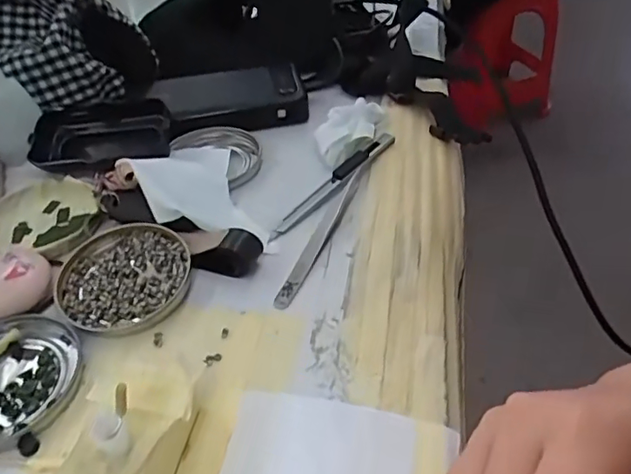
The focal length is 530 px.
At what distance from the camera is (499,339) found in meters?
1.126

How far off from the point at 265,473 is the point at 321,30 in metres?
0.458

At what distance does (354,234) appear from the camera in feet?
1.151

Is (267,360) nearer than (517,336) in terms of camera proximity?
Yes

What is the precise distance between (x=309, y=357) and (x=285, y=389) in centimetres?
2.3

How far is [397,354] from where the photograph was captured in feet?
0.930

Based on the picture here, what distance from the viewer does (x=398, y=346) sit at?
0.943 feet

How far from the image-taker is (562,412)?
6.81 inches

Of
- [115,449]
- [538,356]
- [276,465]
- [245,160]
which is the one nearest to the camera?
[115,449]

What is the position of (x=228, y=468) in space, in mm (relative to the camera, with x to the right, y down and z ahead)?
(-40, 106, 243)

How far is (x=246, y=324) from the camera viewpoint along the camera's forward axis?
303 millimetres

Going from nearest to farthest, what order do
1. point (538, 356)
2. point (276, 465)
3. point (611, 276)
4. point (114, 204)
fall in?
point (276, 465) < point (114, 204) < point (538, 356) < point (611, 276)

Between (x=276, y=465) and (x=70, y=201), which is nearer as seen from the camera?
(x=276, y=465)

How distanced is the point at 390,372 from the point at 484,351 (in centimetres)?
92.2

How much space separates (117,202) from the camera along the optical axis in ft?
1.189

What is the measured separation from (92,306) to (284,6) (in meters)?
0.386

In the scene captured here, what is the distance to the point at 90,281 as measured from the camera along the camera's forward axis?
0.325m

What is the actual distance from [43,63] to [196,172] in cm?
16.1

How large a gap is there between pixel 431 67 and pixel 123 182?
1.012ft

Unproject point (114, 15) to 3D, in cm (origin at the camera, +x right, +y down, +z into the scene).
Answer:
(-18.1, -19.9, 47.9)

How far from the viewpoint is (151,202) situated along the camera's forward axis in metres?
0.354

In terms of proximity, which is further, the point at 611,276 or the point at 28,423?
the point at 611,276

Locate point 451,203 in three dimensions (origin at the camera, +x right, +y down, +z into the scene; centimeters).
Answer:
(9.7, -2.4, 37.5)
